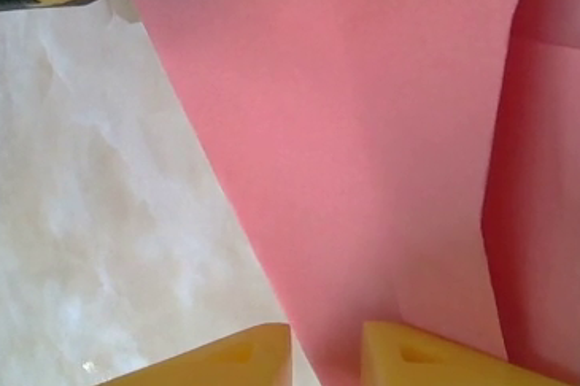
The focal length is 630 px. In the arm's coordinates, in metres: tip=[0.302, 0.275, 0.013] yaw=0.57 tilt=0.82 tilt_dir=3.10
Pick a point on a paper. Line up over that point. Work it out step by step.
Paper: pixel (374, 94)
Spot straight below the gripper: (354, 341)
Offset right in the picture: about 0.006 m
Offset up in the picture: about 0.039 m
Picture right, in the arm's axes = (cos(yaw), sin(yaw)) = (cos(0.57), sin(0.57)) = (0.842, 0.540)
Picture up, in the arm's axes = (-sin(yaw), cos(yaw)) = (-0.540, 0.842)
Move = offset right * picture right + offset up * picture up = 0.006 * (0.842, 0.540) + 0.039 * (-0.540, 0.842) = (-0.016, 0.036) m
Goal = tip + move = (0.302, 0.275) + (-0.016, 0.036) = (0.286, 0.311) m
Length of the move = sqrt((-0.016)^2 + 0.036^2) = 0.039 m
Already lined up (within 0.02 m)? 0.039 >= 0.02, so no
